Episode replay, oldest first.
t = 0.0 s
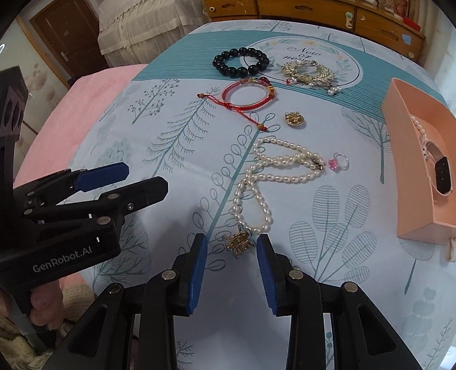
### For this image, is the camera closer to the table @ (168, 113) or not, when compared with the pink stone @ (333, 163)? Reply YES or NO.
NO

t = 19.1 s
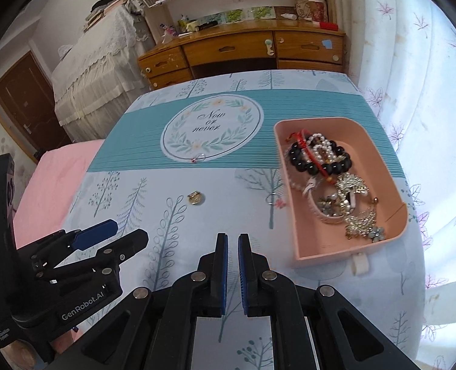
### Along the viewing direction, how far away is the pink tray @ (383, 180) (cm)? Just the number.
16.5

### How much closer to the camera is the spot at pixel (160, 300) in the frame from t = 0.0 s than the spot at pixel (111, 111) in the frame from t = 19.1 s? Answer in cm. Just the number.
116.7

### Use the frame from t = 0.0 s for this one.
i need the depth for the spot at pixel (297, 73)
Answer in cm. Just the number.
19.8

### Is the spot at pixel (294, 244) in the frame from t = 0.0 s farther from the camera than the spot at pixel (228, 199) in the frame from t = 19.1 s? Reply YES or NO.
NO

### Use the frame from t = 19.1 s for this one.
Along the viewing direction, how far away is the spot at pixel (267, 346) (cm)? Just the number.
13.1

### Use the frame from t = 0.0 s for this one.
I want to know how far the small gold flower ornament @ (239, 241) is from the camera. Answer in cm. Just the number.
13.5

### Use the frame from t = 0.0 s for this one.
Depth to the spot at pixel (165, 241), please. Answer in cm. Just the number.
15.3

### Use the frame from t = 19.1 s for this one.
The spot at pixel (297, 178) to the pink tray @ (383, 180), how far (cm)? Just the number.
11.6

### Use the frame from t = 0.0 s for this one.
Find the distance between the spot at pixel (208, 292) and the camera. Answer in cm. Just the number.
12.7

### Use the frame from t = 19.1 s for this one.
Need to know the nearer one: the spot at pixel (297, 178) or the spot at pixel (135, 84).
spot at pixel (297, 178)

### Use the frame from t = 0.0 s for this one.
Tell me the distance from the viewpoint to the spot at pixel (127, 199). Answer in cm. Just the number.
10.6

